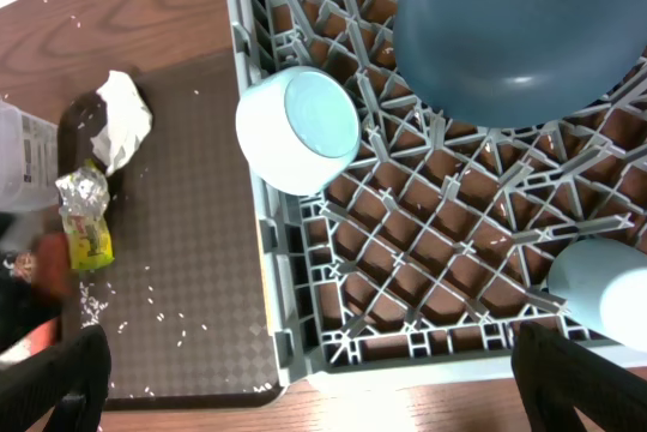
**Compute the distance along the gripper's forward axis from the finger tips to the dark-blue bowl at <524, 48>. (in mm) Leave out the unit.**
235

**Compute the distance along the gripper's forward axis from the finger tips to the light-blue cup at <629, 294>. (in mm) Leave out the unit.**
134

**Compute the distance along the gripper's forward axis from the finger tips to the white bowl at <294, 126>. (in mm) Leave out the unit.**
247

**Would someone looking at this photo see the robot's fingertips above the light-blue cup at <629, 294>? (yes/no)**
no

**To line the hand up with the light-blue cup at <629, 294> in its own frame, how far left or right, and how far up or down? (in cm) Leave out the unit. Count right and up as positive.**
[20.3, -8.0]

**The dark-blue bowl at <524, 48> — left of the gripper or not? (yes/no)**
no

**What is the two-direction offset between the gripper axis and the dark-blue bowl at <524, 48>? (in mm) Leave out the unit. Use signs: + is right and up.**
[151, 64]

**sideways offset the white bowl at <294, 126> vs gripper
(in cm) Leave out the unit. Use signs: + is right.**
-1.9

